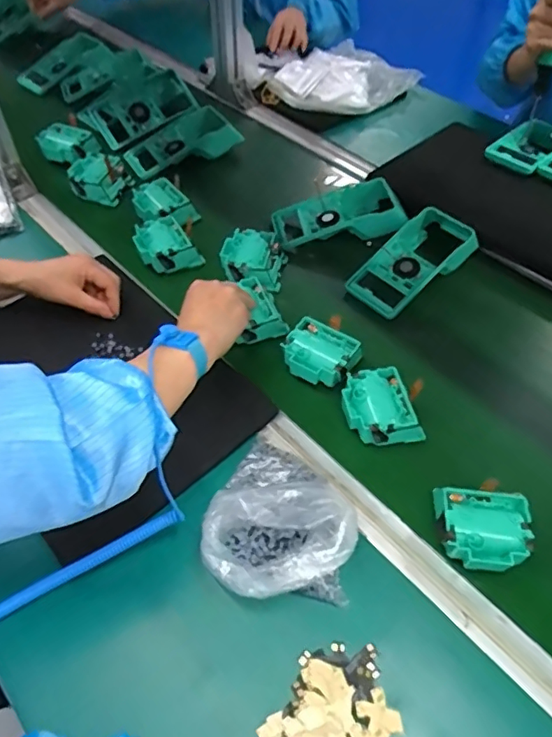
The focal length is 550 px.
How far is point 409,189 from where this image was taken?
885 millimetres

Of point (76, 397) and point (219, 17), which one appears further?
point (219, 17)

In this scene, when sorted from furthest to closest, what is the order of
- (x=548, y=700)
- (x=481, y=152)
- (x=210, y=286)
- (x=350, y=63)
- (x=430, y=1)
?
(x=430, y=1) → (x=350, y=63) → (x=481, y=152) → (x=210, y=286) → (x=548, y=700)

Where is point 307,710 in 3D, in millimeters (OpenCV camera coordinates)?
(24, 258, 413)

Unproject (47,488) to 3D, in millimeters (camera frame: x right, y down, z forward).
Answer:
(-149, 78, 355)

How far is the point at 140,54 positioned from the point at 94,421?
1.047m

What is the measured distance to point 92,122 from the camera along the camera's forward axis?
0.972 m

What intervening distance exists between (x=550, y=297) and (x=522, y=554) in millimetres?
385

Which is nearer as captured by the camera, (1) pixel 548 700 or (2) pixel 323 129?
(1) pixel 548 700

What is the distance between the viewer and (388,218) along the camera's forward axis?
2.504 feet

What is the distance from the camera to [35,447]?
1.136 feet

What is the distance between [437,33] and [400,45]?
0.121 metres

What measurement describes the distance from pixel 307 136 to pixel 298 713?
3.008 ft

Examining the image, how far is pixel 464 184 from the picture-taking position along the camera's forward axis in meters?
0.867

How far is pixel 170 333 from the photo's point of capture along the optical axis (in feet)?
1.612

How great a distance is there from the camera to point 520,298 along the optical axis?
2.347 feet

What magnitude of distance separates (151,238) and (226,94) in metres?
0.493

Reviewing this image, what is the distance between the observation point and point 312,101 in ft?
3.373

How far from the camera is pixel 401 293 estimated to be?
28.03 inches

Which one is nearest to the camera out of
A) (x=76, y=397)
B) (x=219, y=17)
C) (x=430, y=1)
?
(x=76, y=397)

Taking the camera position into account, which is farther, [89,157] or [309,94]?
[309,94]

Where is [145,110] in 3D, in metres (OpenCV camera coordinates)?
(-0.239, -0.472, 1.000)

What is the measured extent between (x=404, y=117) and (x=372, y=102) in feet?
0.240
